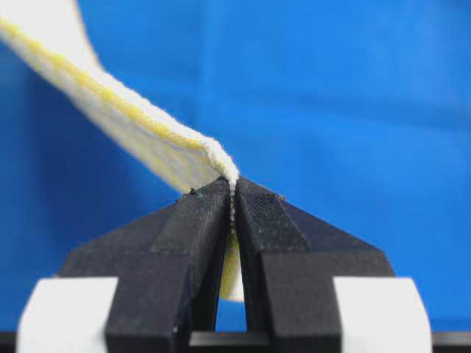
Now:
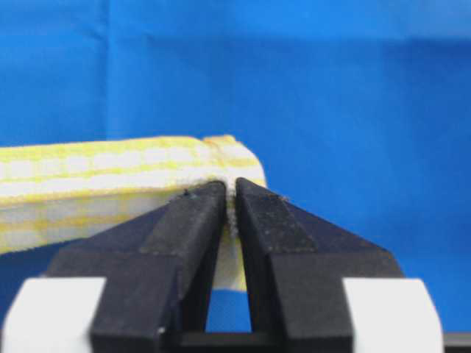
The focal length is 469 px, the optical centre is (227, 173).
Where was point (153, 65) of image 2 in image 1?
out of view
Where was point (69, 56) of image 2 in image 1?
out of view
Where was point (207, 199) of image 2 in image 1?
on the gripper
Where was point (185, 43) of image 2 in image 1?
out of view
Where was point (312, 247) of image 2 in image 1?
on the gripper
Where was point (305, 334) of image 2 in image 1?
on the gripper
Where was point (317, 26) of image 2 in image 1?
out of view
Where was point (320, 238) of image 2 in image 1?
on the gripper
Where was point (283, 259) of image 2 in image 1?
on the gripper
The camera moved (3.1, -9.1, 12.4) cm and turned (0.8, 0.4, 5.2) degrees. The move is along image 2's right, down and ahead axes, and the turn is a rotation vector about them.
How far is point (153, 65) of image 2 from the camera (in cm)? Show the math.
Match in image 1: out of view, so can't triangulate
Depth by eye ≈ 27.7 cm
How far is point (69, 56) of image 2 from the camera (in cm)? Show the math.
Match in image 1: out of view, so can't triangulate
Depth by eye ≈ 27.1 cm
